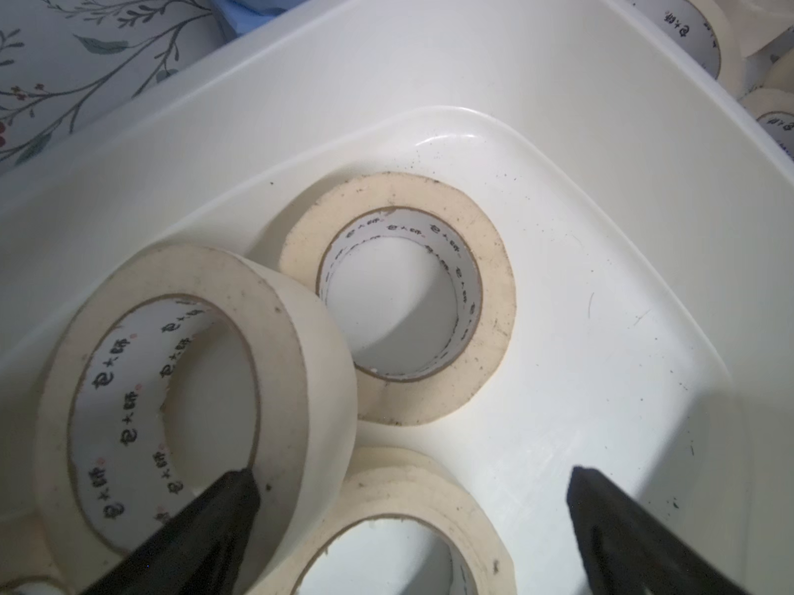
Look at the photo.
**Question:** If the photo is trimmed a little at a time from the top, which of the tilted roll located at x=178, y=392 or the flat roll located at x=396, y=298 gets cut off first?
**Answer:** the flat roll

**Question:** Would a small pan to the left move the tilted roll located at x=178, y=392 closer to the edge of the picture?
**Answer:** no

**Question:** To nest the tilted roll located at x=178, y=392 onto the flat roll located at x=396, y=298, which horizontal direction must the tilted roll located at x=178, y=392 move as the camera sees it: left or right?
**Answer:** right

